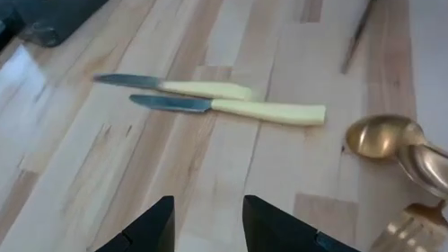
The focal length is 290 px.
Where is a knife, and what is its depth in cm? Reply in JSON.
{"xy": [306, 115], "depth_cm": 27.2}
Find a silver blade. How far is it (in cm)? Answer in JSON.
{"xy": [198, 105], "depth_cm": 31.6}
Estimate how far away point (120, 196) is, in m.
0.282
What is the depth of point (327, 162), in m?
0.250
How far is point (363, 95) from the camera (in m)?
0.276
